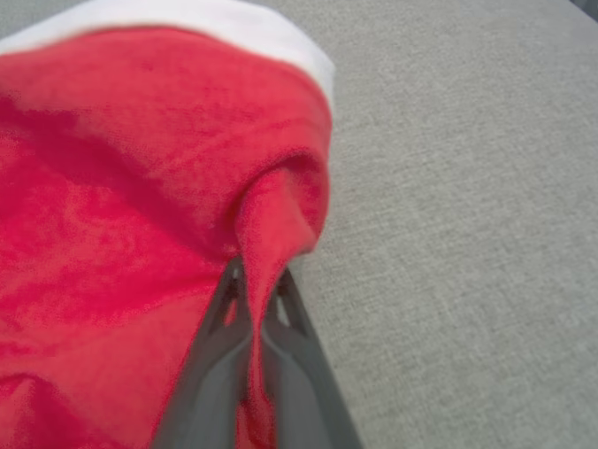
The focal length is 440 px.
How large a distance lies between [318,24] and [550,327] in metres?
0.170

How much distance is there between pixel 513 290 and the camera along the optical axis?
0.501 feet

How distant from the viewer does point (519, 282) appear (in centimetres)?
15.5

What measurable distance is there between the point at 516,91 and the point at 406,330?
133mm

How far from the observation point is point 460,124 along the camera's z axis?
19.3 centimetres

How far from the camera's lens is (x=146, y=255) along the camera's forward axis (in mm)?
141

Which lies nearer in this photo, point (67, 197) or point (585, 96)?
point (67, 197)

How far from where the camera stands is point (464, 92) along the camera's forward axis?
20.4cm

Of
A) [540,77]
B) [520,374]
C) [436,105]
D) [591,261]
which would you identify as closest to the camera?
[520,374]

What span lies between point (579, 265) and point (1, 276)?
0.206 metres

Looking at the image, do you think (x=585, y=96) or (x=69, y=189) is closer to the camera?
(x=69, y=189)

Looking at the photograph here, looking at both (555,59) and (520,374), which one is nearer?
(520,374)

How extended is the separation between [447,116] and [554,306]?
0.291 feet

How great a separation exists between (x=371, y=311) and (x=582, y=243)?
87 millimetres

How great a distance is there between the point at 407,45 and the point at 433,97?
0.037m

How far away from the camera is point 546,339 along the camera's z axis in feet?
0.477

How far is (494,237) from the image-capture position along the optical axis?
0.536 ft

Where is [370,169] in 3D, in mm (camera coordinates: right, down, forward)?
(27, -21, 173)

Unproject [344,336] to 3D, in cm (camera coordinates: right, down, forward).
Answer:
(1.4, 3.5, 13.7)

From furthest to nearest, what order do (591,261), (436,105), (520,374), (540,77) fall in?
(540,77), (436,105), (591,261), (520,374)

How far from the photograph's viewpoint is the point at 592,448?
130mm

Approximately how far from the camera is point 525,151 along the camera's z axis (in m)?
0.188

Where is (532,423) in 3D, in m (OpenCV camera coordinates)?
(0.070, 0.060, 0.131)
